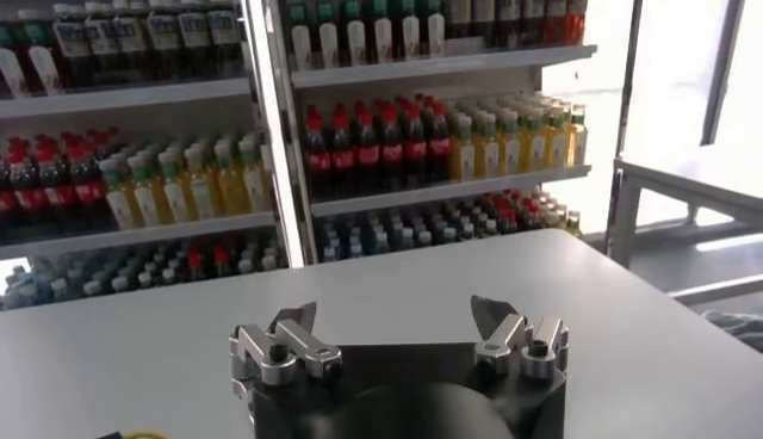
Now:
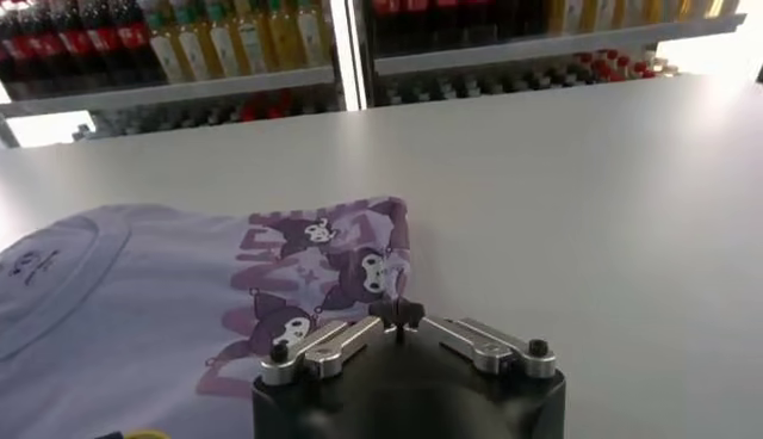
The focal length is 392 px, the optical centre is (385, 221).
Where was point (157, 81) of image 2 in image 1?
[107, 228]
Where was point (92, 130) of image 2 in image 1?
[27, 271]
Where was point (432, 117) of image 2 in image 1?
[350, 276]
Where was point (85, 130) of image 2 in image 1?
[20, 272]
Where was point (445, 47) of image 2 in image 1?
[370, 193]
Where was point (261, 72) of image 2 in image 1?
[208, 217]
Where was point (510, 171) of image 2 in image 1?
[404, 325]
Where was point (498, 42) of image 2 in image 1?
[413, 188]
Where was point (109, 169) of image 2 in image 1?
[71, 338]
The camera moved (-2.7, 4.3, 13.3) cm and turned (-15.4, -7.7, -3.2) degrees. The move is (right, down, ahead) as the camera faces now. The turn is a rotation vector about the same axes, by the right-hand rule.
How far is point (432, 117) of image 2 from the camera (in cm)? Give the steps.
Match in image 1: (350, 276)
Lens distortion: small
Without the rotation = (350, 276) rotated by (15.4, 7.7, 3.2) degrees = (403, 169)
Disparity in y = 169 - 117 = 52 px
Pixels from centre = 169 - 221 = -52 px
Depth = (focal length · move down - pixels from centre · move ahead) / disparity = (392 · 4.3 - (-52) · 13.3) / 52 = (1685.6 - (-691.6)) / 52 = 2377.2 / 52 = 45.7 cm
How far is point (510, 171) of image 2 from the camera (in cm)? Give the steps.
Match in image 1: (404, 325)
Lens distortion: small
Without the rotation = (404, 325) rotated by (15.4, 7.7, 3.2) degrees = (453, 220)
Disparity in x = 453 - 510 = -57 px
Pixels from centre = 453 - 385 = 68 px
Depth = (focal length · move right - pixels from centre · move ahead) / disparity = (392 · (-2.7) - 68 · 13.3) / (-57) = (-1058.4 - 904.4) / (-57) = -1962.8 / (-57) = 34.4 cm
